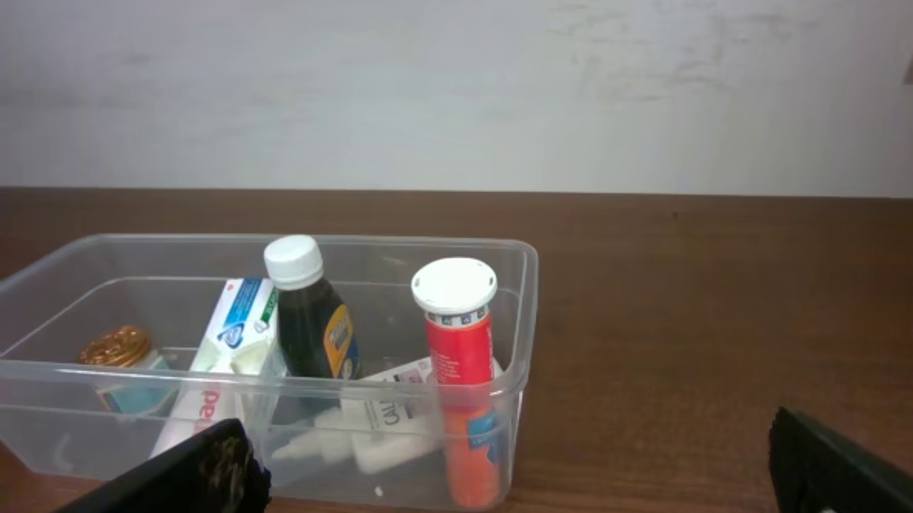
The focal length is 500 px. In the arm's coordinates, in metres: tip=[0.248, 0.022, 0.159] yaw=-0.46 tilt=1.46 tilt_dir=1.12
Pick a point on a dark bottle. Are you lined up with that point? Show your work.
Dark bottle: pixel (317, 340)
Spot straight below the gripper: below the image
Gap right in the image: about -0.113 m
Gap up in the image: about 0.177 m
Image right, in the arm's axes = (cos(yaw), sin(yaw)) = (cos(-0.46), sin(-0.46)) = (0.896, -0.444)
Image up, in the arm's axes = (-sin(yaw), cos(yaw)) = (0.444, 0.896)
Move = gap right * image right + gap up * image up = -0.113 * (0.896, -0.444) + 0.177 * (0.444, 0.896) = (-0.023, 0.209) m
New position = tip + move = (0.248, 0.022) + (-0.023, 0.209) = (0.225, 0.231) m
Distance to move = sqrt((-0.023)^2 + 0.209^2) = 0.210 m
Lined up (within 0.02 m)? 0.210 >= 0.02, so no
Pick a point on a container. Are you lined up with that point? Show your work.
Container: pixel (142, 280)
Spot straight below the gripper: below the image
Gap right in the image: about -0.263 m
Gap up in the image: about 0.242 m
Image right, in the arm's axes = (cos(yaw), sin(yaw)) = (cos(-0.46), sin(-0.46)) = (0.896, -0.444)
Image up, in the arm's axes = (-sin(yaw), cos(yaw)) = (0.444, 0.896)
Move = gap right * image right + gap up * image up = -0.263 * (0.896, -0.444) + 0.242 * (0.444, 0.896) = (-0.128, 0.334) m
New position = tip + move = (0.248, 0.022) + (-0.128, 0.334) = (0.120, 0.356) m
Distance to move = sqrt((-0.128)^2 + 0.334^2) = 0.358 m
Lined up (within 0.02 m)? 0.358 >= 0.02, so no
